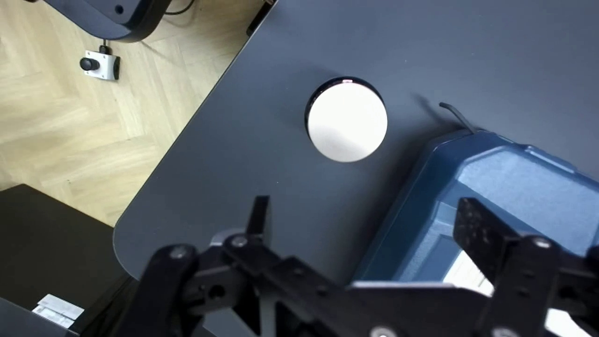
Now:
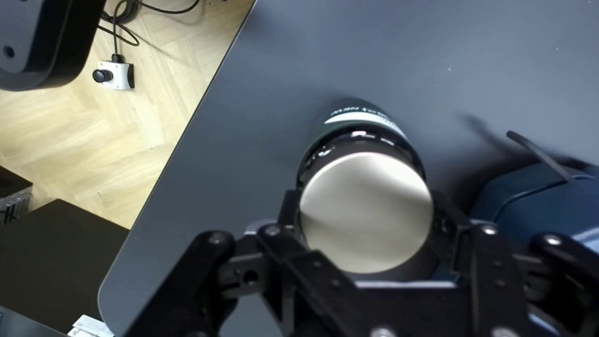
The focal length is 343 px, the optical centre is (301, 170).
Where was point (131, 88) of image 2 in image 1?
[115, 79]
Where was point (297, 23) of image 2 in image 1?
[305, 19]
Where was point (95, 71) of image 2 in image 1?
[83, 59]
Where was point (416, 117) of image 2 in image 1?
[381, 92]
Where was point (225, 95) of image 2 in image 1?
[246, 66]
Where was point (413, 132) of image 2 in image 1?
hidden
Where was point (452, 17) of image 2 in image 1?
[408, 26]
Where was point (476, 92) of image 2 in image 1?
[421, 78]
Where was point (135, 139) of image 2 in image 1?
[113, 129]
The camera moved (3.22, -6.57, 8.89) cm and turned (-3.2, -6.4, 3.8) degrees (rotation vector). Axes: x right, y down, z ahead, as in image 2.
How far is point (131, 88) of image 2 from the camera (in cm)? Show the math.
Match in image 1: (115, 79)
Lens distortion: small
Without the rotation = (115, 79) rotated by (3.2, 6.4, -3.8) degrees = (154, 74)
Disparity in x = 154 - 131 = 23 px
Pixels from centre = 154 - 301 = -147 px
Depth = (focal length * move right - pixels from centre * move ahead) / disparity = (343 * 3.22 - (-147) * 8.89) / 23 = (1104.46 - (-1306.83)) / 23 = 2411.29 / 23 = 104.8 cm
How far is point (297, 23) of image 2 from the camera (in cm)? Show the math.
Match in image 1: (305, 19)
Lens distortion: small
Without the rotation = (305, 19) rotated by (3.2, 6.4, -3.8) degrees = (333, -7)
Disparity in x = 333 - 297 = 36 px
Pixels from centre = 333 - 301 = 32 px
Depth = (focal length * move right - pixels from centre * move ahead) / disparity = (343 * 3.22 - 32 * 8.89) / 36 = (1104.46 - 284.48) / 36 = 819.98 / 36 = 22.8 cm
